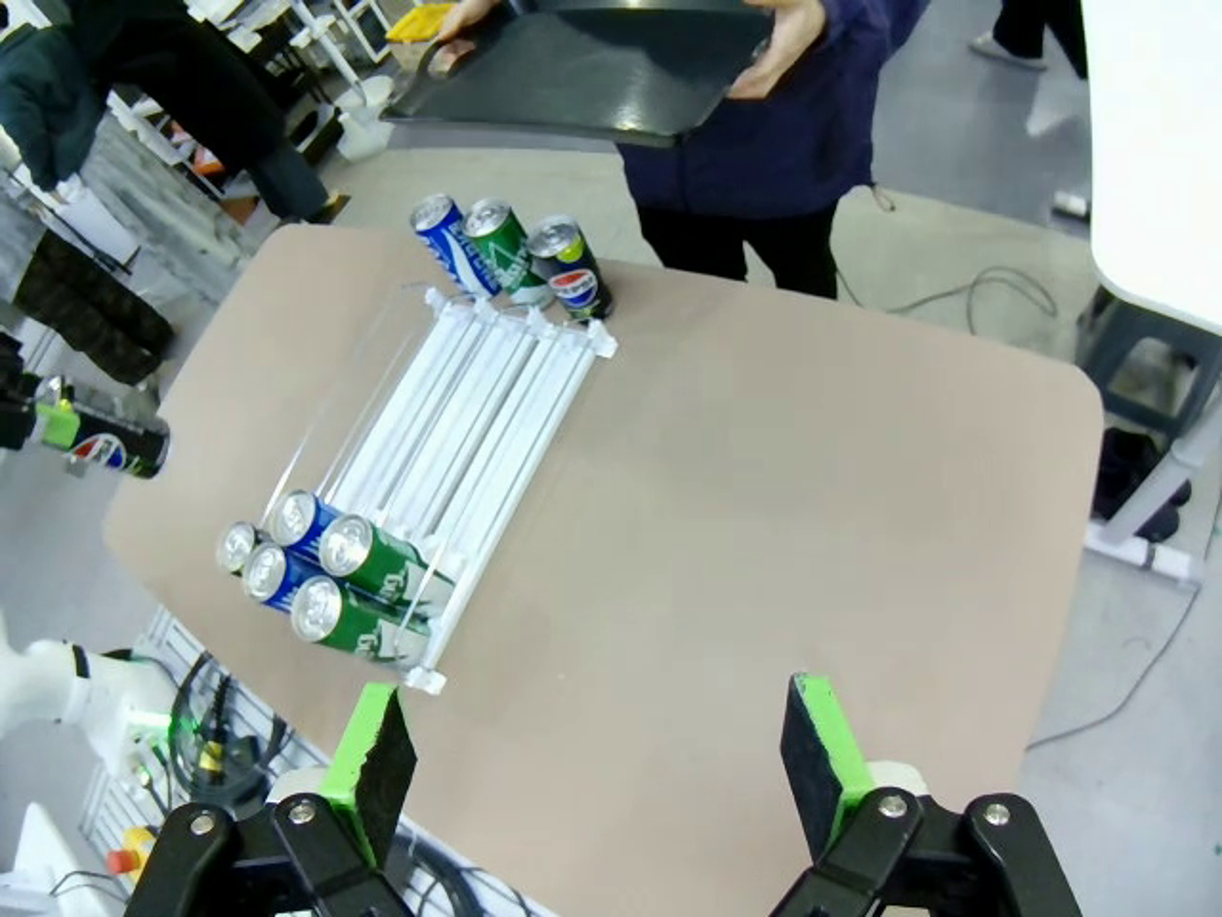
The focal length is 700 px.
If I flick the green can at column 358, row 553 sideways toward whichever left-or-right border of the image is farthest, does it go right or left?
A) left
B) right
B
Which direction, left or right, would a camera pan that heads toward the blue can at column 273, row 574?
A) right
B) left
B
